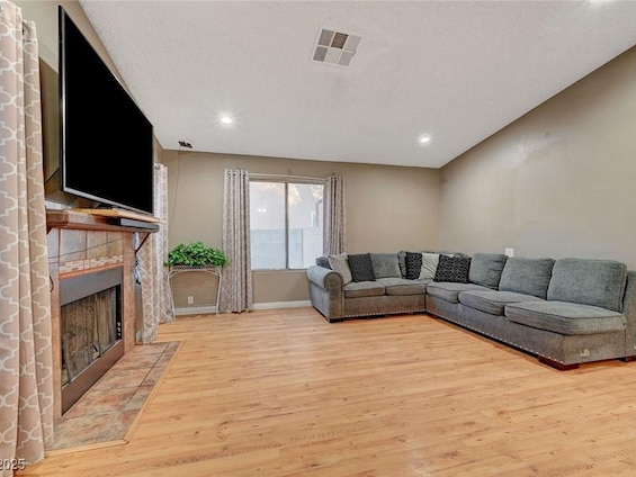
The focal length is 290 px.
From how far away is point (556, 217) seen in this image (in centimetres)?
331

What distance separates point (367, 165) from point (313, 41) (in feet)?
9.61

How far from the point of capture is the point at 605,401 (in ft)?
6.30

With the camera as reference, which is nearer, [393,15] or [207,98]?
[393,15]

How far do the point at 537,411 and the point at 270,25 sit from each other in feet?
10.8

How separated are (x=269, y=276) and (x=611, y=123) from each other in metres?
4.50

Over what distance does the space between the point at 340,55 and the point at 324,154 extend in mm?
2151

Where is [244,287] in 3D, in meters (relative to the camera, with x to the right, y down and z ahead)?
(-1.13, 0.76, 4.45)

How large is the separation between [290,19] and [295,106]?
118 centimetres

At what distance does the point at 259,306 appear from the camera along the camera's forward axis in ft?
15.1

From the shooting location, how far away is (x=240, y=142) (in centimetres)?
417

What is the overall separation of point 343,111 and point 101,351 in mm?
3422

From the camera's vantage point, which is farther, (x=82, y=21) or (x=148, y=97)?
(x=148, y=97)

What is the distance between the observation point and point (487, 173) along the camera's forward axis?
4.34 meters

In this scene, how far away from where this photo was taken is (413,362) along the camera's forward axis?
101 inches

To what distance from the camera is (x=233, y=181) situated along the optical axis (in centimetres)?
445

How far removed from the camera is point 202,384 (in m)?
2.21

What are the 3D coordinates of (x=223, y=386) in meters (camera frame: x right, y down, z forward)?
(-0.71, 1.12, 2.18)

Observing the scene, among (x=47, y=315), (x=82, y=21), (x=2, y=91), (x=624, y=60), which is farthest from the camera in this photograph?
(x=624, y=60)

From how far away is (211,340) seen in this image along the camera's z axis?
3.20 meters

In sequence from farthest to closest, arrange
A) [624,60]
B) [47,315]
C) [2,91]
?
[624,60] → [47,315] → [2,91]

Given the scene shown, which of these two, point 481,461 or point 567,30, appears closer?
point 481,461

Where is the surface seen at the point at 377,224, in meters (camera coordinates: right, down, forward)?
(1.08, -0.25, 5.17)
